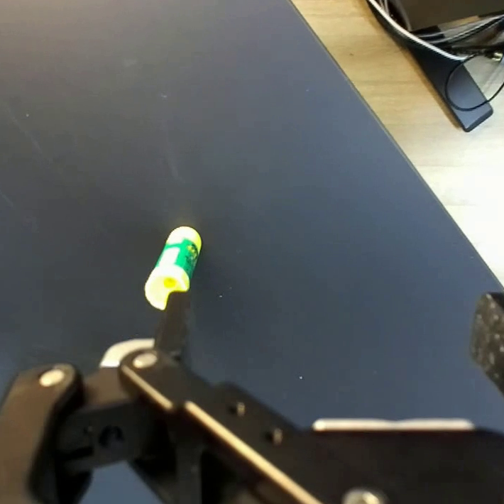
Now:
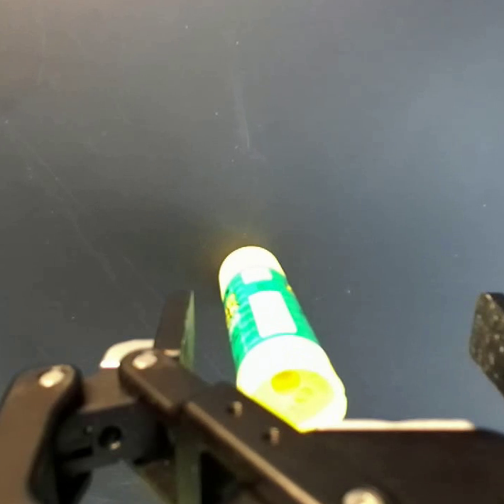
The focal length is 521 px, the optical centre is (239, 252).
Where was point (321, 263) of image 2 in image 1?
[223, 235]
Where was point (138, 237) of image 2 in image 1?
[127, 223]
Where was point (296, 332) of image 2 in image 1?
[175, 263]
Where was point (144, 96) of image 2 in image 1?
[124, 154]
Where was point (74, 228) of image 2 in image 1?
[95, 219]
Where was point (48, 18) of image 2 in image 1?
[77, 120]
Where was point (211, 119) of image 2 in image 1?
[158, 163]
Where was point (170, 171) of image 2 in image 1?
[140, 190]
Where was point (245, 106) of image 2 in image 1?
[174, 156]
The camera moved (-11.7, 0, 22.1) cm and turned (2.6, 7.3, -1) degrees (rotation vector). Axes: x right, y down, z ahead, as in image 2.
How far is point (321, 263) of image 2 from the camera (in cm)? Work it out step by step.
Match in image 1: (223, 235)
Lens distortion: small
Without the rotation = (223, 235) rotated by (-2.6, -7.3, 1) degrees = (156, 258)
Shift in x = 156 − 321 = -165 px
Pixels from centre = 156 − 239 = -83 px
Depth = (focal length × move right − pixels from centre × move ahead) ÷ shift = (521 × (-11.7) − (-83) × 22.1) ÷ (-165) = (-6095.7 − (-1834.3)) ÷ (-165) = -4261.4 ÷ (-165) = 25.8 cm
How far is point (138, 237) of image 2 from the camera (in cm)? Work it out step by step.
Match in image 1: (127, 223)
Lens distortion: small
Without the rotation = (127, 223) rotated by (-2.6, -7.3, 1) degrees = (56, 243)
Shift in x = 56 − 138 = -82 px
Pixels from centre = 56 − 239 = -183 px
Depth = (focal length × move right − pixels from centre × move ahead) ÷ shift = (521 × (-11.7) − (-183) × 22.1) ÷ (-82) = (-6095.7 − (-4044.3)) ÷ (-82) = -2051.4 ÷ (-82) = 25.0 cm
